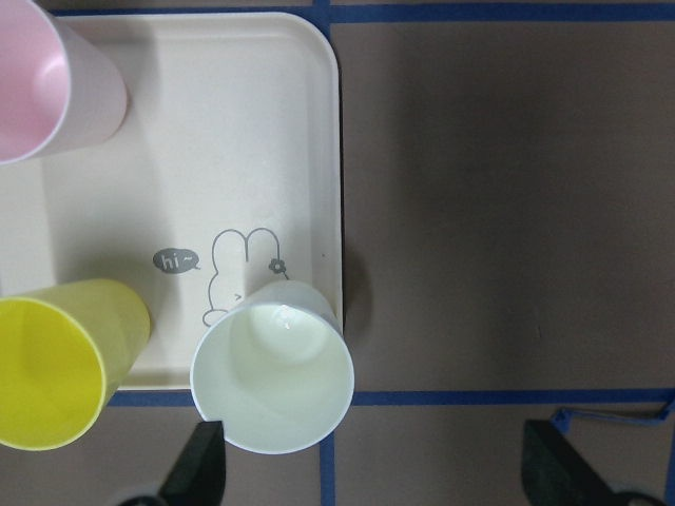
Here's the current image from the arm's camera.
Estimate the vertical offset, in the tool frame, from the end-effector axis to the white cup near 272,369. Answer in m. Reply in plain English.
It's 0.032 meters down.
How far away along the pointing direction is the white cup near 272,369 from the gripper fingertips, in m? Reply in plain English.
Something like 0.146 meters.
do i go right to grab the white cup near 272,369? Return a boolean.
False
